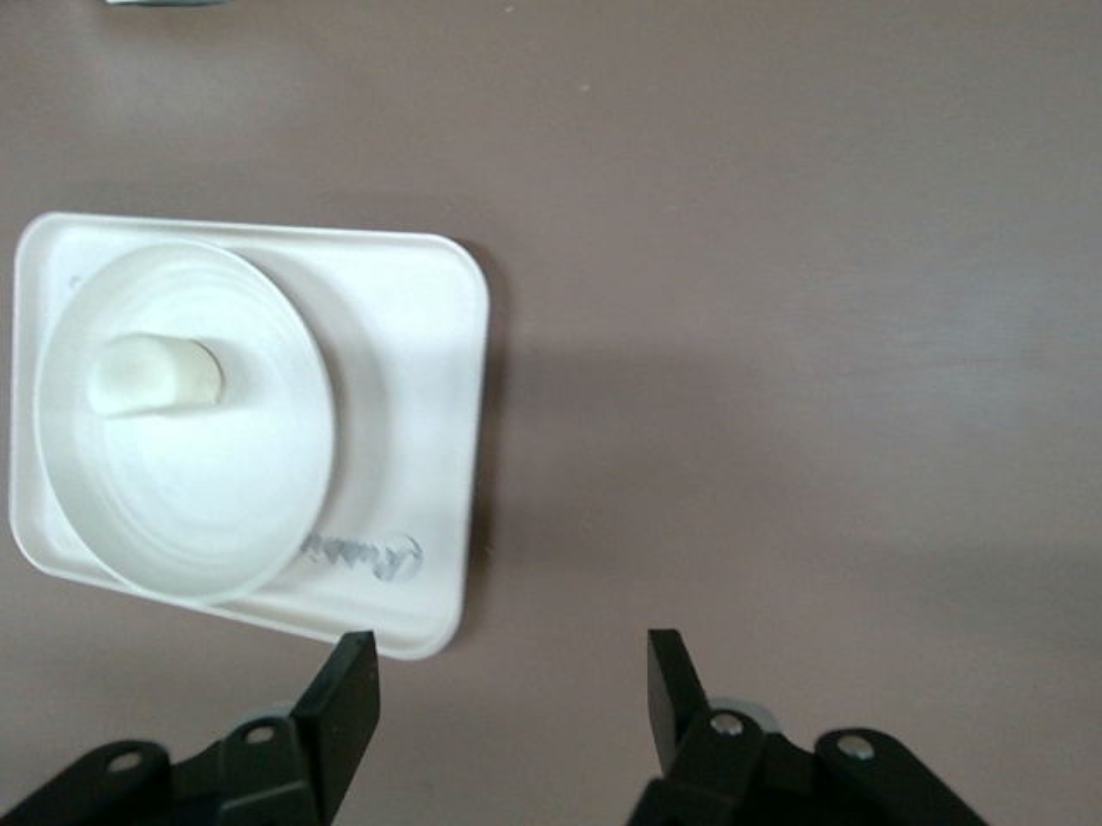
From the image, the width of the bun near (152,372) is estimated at 4 centimetres.
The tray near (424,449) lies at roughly 35 centimetres from the camera.
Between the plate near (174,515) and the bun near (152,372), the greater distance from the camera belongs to the plate.
